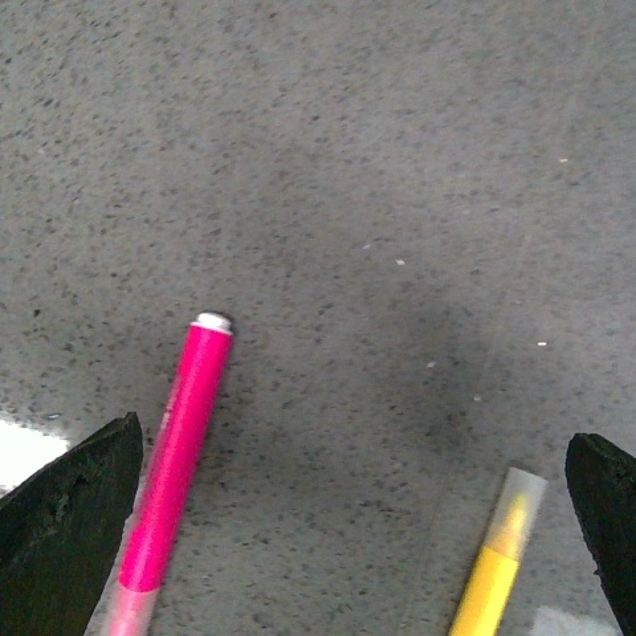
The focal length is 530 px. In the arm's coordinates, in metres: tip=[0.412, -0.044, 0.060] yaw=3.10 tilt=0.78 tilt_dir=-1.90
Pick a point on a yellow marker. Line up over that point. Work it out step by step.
Yellow marker: at (497, 571)
Where the gripper would land: (255, 439)
Error right in the image ≈ 0.098 m
Error up in the image ≈ -0.050 m
Image right, in the arm's axes = (cos(yaw), sin(yaw)) = (cos(3.10), sin(3.10)) = (-0.999, 0.042)
Image up, in the arm's axes = (-sin(yaw), cos(yaw)) = (-0.042, -0.999)
Move = error right × image right + error up × image up = 0.098 × (-0.999, 0.042) + (-0.050) × (-0.042, -0.999) = (-0.096, 0.054) m
New position = tip + move = (0.412, -0.044) + (-0.096, 0.054) = (0.316, 0.010) m
Length of the move = √((-0.096)² + 0.054²) = 0.110 m
Already lined up (within 0.02 m)? 0.110 ≥ 0.02, so no
